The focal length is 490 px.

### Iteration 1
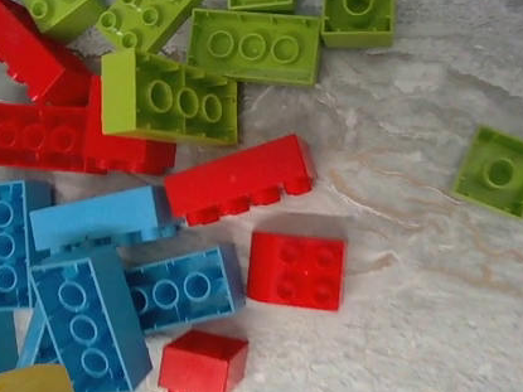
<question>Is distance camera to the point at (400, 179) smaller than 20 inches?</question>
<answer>yes</answer>
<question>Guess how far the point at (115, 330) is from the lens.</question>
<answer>8.5 inches, roughly.</answer>
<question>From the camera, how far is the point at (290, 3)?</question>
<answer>It's 9.1 inches away.</answer>

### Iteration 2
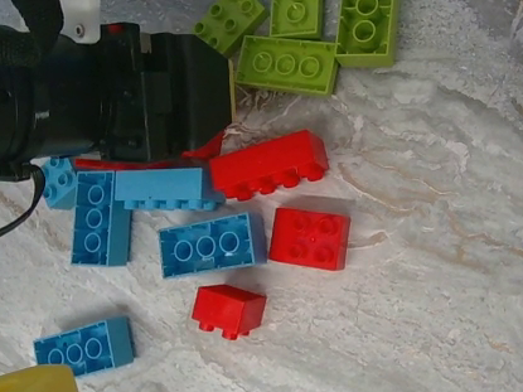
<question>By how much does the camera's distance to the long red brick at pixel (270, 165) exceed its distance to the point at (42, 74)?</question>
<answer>Roughly 2.9 inches.</answer>
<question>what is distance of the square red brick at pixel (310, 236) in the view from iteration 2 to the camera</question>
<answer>Maybe 11.1 inches.</answer>

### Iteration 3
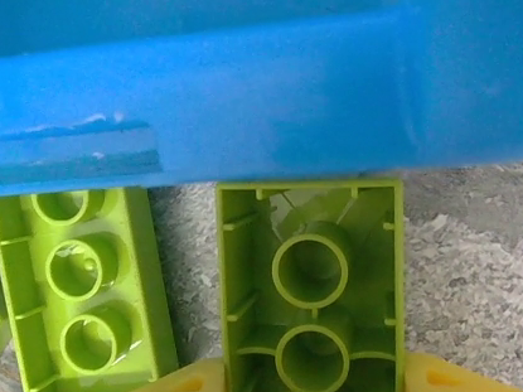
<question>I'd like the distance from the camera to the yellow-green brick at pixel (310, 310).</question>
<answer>Maybe 3.6 inches.</answer>
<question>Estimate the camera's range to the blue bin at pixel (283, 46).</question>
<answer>Roughly 1.9 inches.</answer>
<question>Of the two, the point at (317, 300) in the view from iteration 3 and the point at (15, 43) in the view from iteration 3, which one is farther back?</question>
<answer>The point at (15, 43) in the view from iteration 3.</answer>

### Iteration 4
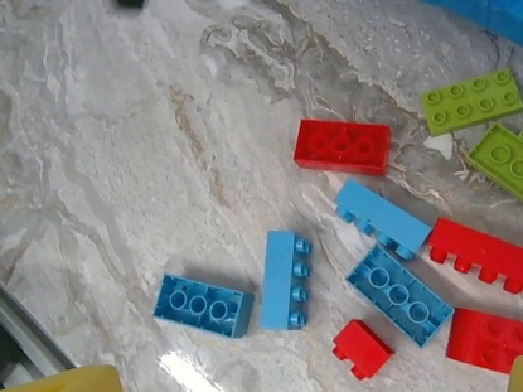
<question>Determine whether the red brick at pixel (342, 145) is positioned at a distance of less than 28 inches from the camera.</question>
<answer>yes</answer>
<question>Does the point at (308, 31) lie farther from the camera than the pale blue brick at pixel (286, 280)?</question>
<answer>yes</answer>
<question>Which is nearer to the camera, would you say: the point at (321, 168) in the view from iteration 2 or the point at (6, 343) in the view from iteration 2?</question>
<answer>I'd say the point at (321, 168) in the view from iteration 2.</answer>
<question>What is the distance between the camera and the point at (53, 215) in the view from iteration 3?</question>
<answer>Somewhere near 4.2 inches.</answer>

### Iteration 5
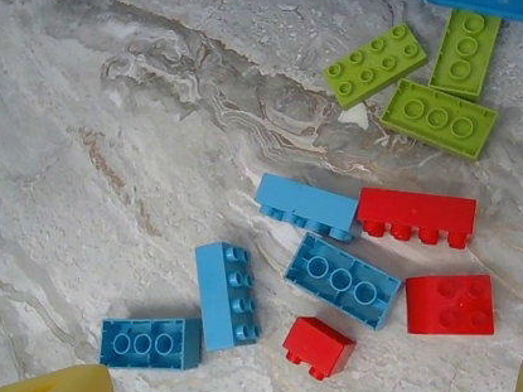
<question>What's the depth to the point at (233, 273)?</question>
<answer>12.2 inches from the camera.</answer>
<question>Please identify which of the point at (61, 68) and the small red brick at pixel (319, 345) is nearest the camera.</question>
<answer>The nearer one is the small red brick at pixel (319, 345).</answer>
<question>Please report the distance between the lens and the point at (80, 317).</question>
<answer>Its depth is about 14.8 inches.</answer>

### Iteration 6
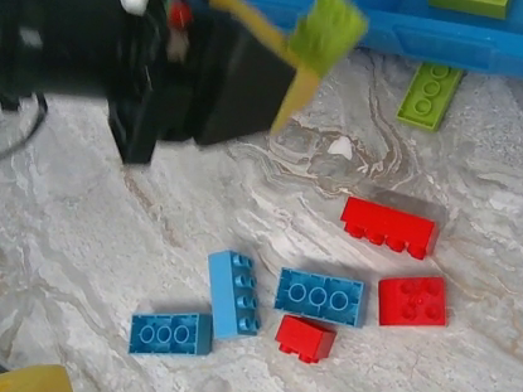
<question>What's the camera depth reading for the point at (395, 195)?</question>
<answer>14.4 inches.</answer>
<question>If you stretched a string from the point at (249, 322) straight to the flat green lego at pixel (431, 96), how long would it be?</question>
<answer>Around 8.6 inches, point to point.</answer>
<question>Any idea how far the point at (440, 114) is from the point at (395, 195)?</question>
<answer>About 2.7 inches apart.</answer>
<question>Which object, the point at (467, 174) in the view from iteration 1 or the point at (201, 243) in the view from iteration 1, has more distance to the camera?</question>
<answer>The point at (201, 243) in the view from iteration 1 sits farther back.</answer>
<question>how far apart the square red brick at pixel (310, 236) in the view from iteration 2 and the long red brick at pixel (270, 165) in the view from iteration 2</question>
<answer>About 1.8 inches.</answer>
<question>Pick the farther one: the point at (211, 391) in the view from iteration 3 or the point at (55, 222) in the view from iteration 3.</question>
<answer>I'd go with the point at (55, 222) in the view from iteration 3.</answer>
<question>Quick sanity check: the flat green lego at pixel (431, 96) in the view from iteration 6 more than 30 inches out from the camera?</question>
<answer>no</answer>
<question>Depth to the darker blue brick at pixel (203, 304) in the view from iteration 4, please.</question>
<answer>Its depth is about 14.0 inches.</answer>
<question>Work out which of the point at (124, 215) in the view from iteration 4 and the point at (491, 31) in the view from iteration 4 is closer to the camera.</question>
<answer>The point at (491, 31) in the view from iteration 4, I think.</answer>
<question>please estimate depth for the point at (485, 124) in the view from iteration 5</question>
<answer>It's roughly 11.1 inches from the lens.</answer>
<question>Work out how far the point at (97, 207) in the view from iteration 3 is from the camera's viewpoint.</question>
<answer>Around 4.2 inches.</answer>
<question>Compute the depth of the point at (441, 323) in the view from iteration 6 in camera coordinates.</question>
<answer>Estimated at 12.2 inches.</answer>
